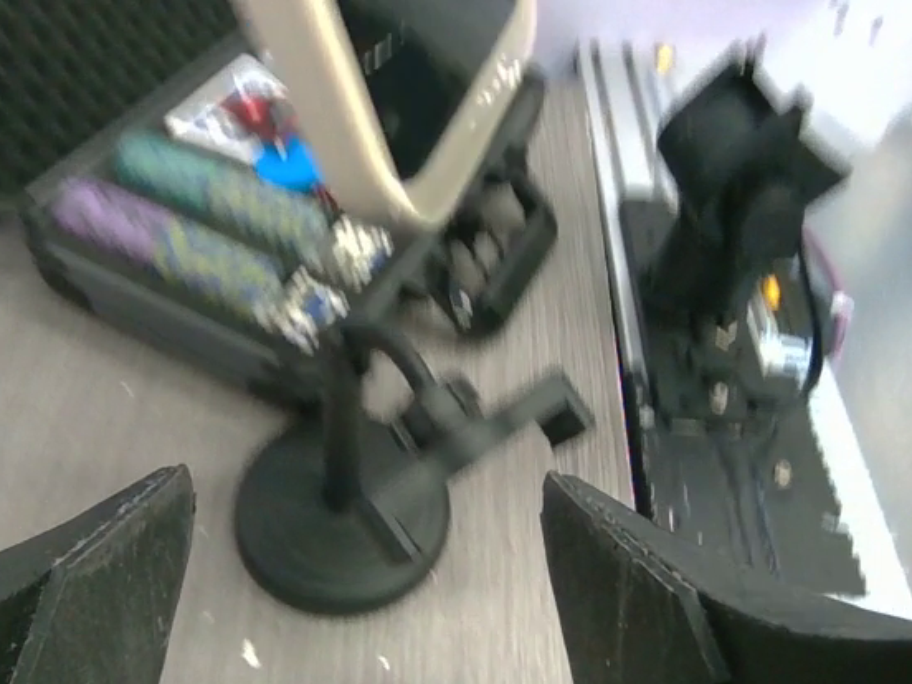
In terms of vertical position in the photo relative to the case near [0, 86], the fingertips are further down.
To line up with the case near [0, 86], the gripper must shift left.
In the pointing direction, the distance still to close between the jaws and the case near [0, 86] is 34 cm.
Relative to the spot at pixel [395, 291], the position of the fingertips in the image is lower.
